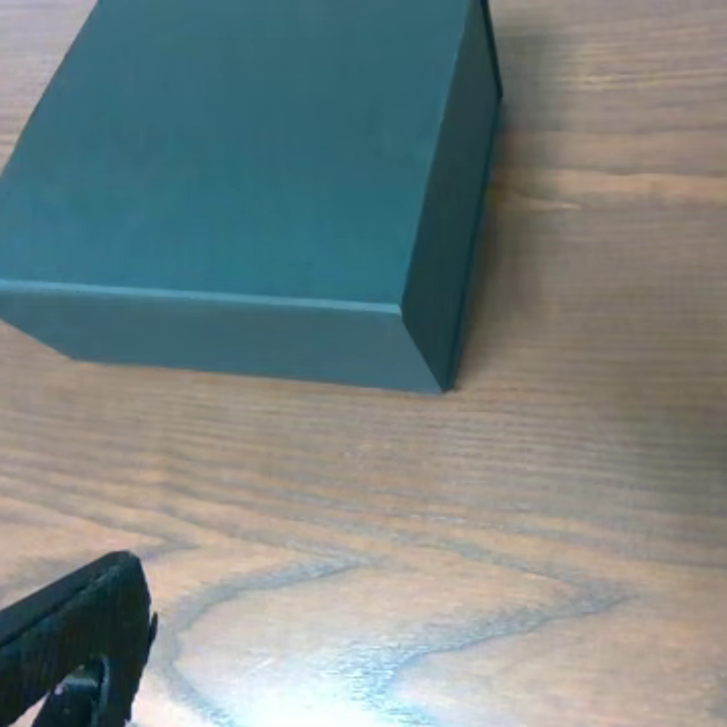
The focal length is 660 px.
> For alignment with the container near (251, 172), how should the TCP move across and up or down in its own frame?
3.3in to the left / 1.2in up
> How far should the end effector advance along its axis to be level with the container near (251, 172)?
7.6in
